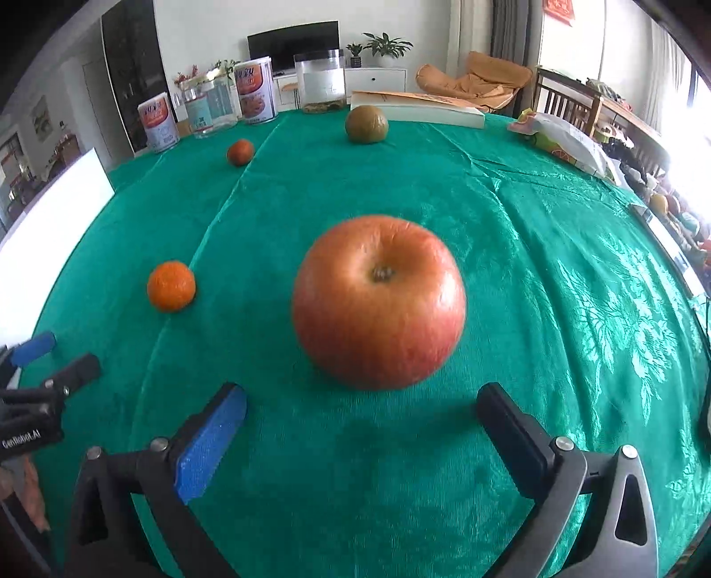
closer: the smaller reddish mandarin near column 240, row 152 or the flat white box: smaller reddish mandarin
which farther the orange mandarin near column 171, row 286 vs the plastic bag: plastic bag
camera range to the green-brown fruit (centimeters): 25
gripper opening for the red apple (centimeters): 6
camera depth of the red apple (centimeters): 8
